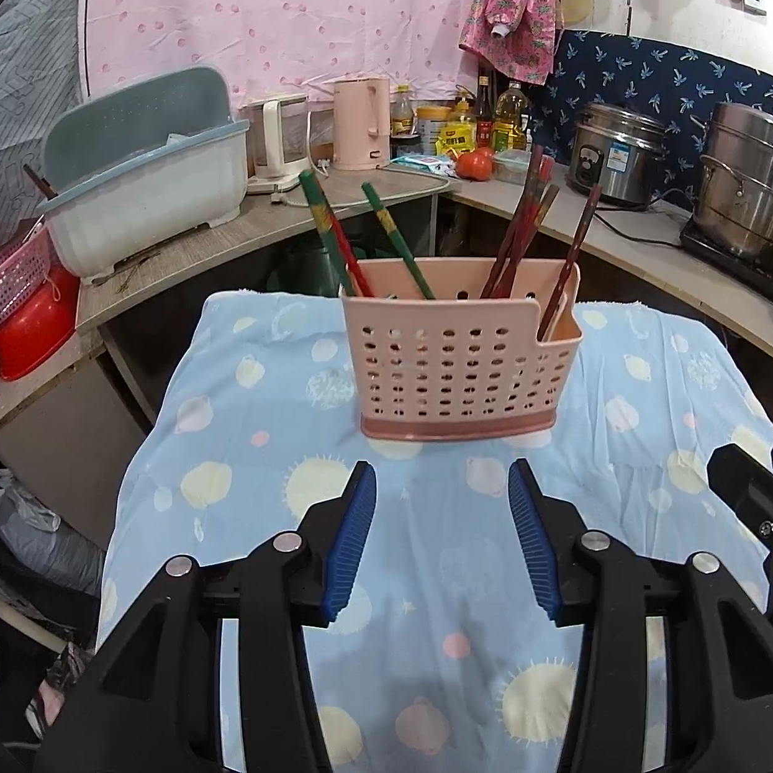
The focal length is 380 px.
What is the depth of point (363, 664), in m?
0.196
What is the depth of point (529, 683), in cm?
18.7
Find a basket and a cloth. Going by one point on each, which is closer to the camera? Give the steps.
Basket: at (459, 364), depth: about 28.5 cm
Cloth: at (241, 438), depth: about 32.6 cm
Comparison: 28.5 < 32.6
Closer to the camera: basket
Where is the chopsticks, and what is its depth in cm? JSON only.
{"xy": [523, 230], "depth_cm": 27.6}
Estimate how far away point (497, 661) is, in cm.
20.1
